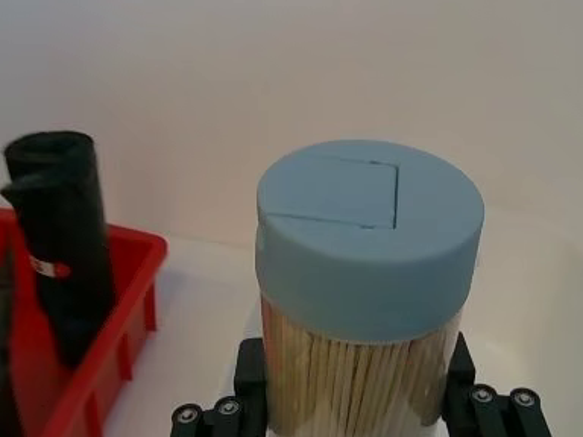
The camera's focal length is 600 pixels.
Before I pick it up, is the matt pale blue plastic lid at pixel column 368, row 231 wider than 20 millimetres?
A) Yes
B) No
A
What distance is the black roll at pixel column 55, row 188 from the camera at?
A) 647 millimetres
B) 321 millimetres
B
